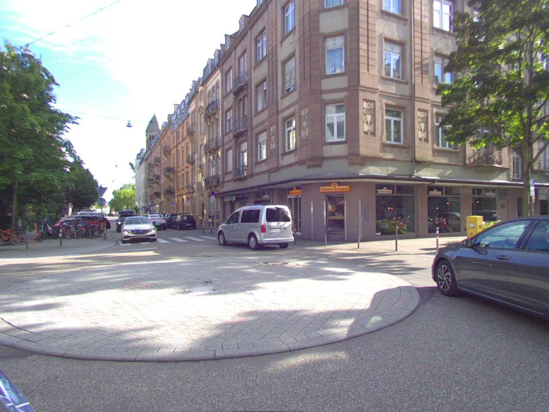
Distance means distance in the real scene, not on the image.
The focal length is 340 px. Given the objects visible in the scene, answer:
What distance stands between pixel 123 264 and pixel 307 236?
36.0ft

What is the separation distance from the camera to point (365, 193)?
17.6 m

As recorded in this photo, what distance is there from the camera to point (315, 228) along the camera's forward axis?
1816cm

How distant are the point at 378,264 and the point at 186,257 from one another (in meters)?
5.96

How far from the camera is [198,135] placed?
40137 mm

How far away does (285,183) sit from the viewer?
18852mm

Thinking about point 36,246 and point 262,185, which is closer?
point 36,246

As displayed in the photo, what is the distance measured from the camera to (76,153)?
18.5 metres

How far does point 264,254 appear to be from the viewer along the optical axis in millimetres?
12062

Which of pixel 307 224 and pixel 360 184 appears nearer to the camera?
pixel 360 184

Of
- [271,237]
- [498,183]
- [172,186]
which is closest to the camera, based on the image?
[271,237]

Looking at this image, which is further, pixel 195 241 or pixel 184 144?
pixel 184 144

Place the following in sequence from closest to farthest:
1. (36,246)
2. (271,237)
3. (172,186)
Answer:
(271,237)
(36,246)
(172,186)

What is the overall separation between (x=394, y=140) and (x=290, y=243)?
30.2 feet

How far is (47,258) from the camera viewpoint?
1199 cm

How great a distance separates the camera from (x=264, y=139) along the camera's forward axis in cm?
2443

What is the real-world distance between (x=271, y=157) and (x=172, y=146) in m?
36.6

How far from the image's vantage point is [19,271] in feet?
28.5

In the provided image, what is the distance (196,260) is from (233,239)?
204 inches

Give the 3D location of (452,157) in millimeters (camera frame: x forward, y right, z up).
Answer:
(20785, 10691, 2821)

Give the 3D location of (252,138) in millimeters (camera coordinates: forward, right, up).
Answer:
(25817, -1699, 4943)

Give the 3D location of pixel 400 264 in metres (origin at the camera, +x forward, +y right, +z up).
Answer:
(9.61, 3.51, -1.58)

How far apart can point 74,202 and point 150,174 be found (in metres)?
18.2
